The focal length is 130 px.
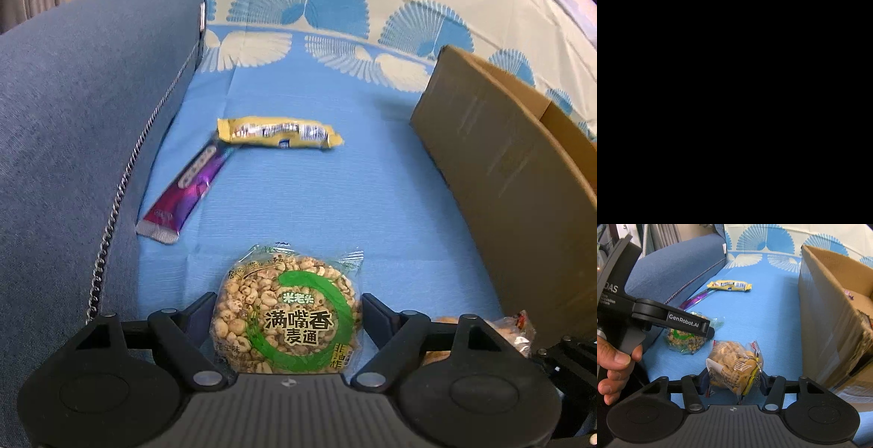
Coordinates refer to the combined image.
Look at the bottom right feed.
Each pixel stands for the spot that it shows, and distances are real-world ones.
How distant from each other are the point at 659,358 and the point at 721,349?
0.507 ft

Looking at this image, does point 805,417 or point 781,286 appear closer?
point 805,417

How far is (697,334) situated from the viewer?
0.162m

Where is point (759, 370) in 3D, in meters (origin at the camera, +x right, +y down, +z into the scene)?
(0.023, 0.029, 0.114)

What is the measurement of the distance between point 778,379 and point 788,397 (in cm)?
7.0

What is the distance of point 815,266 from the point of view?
0.121 meters

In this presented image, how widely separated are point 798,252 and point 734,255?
30.7cm

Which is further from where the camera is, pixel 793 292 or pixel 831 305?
pixel 793 292

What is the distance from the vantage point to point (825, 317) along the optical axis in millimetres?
97

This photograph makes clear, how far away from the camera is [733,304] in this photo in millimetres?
292

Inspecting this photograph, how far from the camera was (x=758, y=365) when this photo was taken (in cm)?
11.5

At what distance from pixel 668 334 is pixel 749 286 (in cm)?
22.7

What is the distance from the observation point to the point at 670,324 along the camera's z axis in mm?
131

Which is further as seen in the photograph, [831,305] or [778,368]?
[778,368]

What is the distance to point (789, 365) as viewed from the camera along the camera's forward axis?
17.3 cm

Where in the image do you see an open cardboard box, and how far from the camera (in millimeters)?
(826, 314), 95 millimeters

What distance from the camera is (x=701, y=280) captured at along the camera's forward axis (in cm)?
39.9

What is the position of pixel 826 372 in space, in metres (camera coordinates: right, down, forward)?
(0.074, 0.026, 0.082)
